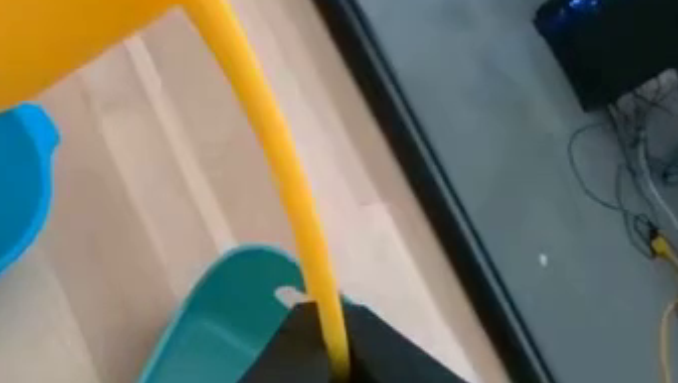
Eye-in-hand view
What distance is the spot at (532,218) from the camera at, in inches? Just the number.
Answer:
89.1
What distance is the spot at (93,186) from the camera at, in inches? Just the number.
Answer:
11.3
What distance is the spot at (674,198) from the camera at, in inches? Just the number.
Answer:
121.0
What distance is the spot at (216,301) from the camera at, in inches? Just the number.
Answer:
10.8
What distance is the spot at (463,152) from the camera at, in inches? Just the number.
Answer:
85.3
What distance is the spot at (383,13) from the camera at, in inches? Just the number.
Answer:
87.3
